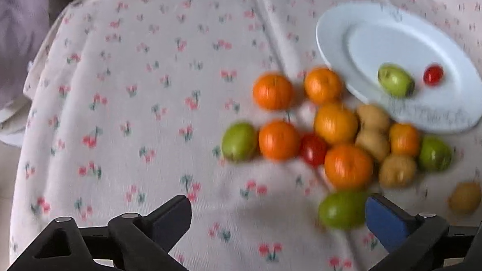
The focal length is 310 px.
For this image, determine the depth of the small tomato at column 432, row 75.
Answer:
Approximately 28.4 cm.
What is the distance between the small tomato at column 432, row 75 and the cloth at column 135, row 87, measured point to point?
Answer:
Close to 28.2 cm.
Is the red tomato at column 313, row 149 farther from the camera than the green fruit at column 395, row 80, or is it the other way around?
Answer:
the green fruit
